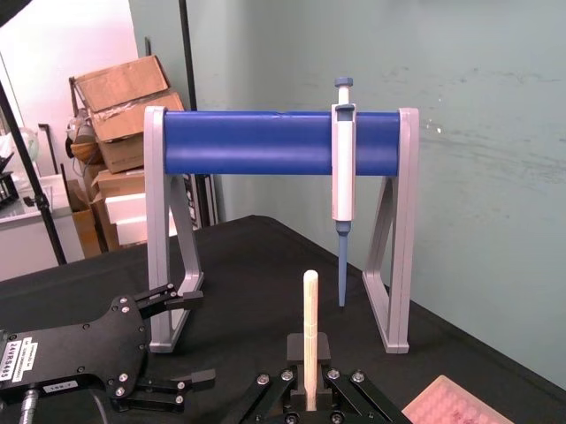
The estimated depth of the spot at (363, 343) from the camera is 43.2 cm.
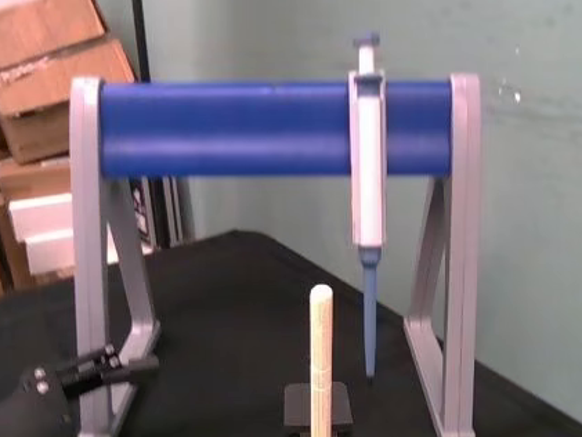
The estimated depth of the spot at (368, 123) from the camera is 36.4 cm.
